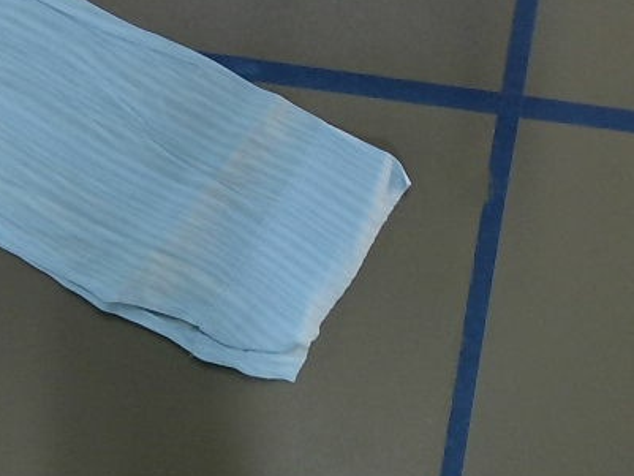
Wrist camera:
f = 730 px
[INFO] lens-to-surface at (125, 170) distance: 0.336 m.
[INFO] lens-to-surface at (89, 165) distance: 0.336 m.
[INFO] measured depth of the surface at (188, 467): 0.343 m.
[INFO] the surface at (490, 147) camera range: 0.340 m.
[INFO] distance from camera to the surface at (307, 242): 0.334 m.
